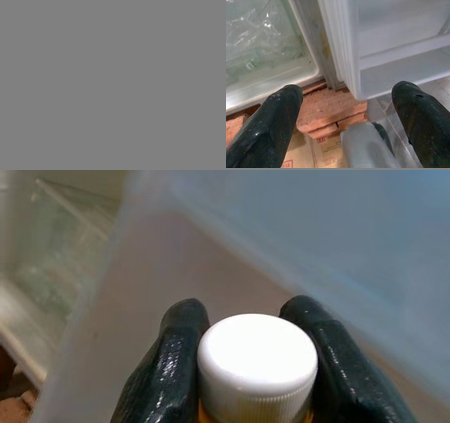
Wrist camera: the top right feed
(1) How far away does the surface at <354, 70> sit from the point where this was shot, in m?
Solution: 0.225 m
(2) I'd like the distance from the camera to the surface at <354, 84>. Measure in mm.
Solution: 257 mm
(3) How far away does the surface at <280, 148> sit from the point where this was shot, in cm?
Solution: 6.8 cm
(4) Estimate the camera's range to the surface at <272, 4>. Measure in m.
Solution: 0.323 m
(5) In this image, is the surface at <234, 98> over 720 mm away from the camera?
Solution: no
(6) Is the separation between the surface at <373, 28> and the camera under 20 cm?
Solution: no
